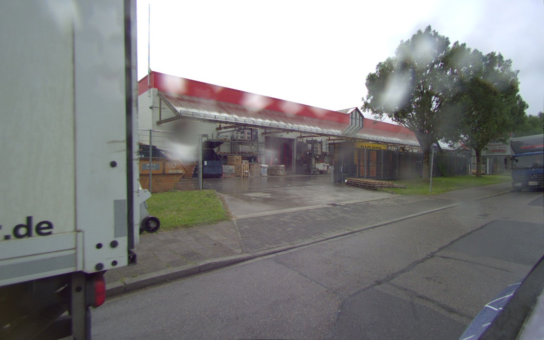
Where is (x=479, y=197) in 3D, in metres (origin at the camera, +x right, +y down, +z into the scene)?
(10.26, 1.44, 13.67)

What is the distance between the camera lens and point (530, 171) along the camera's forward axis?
1752cm

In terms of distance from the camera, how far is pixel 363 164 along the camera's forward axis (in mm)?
24872

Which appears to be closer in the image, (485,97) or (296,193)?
(296,193)

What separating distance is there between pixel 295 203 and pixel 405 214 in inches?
142

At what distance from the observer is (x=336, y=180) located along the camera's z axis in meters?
19.3

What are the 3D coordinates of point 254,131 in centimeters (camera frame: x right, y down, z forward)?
(-146, -366, 3000)

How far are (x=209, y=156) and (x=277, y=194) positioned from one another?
548 inches

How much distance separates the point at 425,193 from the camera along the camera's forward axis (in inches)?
566

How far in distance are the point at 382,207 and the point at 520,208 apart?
4739mm

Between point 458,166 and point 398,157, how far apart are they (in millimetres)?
15834

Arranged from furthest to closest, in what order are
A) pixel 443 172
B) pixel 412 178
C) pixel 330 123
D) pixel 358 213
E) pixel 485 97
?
pixel 330 123, pixel 443 172, pixel 412 178, pixel 485 97, pixel 358 213

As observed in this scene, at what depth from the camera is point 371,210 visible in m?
9.51

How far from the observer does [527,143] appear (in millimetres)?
18214

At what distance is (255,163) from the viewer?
3026cm

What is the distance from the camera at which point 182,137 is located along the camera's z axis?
26.4 m

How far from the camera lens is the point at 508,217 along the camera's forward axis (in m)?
8.20

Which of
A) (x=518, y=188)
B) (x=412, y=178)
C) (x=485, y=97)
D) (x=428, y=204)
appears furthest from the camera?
(x=412, y=178)

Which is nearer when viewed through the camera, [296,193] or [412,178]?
[296,193]

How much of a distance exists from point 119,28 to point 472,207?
12.5m

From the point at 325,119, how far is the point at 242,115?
14307mm

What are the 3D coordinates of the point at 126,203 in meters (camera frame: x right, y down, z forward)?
(-4.20, 1.04, 8.33)

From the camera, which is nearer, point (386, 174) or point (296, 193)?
point (296, 193)
